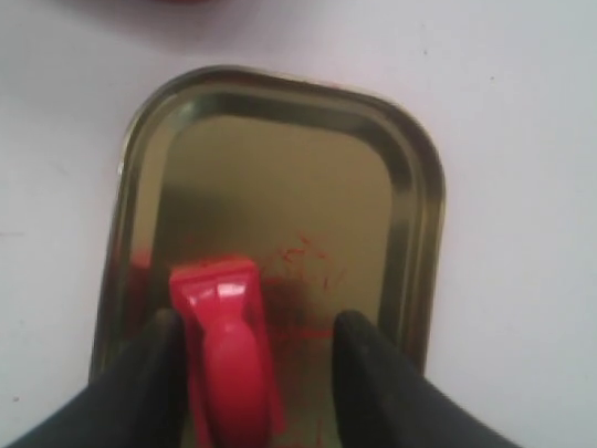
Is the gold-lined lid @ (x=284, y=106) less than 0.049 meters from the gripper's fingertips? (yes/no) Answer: no
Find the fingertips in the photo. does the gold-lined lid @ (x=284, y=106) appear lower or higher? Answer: higher
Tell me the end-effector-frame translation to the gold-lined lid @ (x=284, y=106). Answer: right 0.007 meters, then up 0.053 meters, then forward 0.045 meters
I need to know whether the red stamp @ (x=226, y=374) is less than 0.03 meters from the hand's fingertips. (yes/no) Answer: yes
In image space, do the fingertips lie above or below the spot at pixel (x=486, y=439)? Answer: above
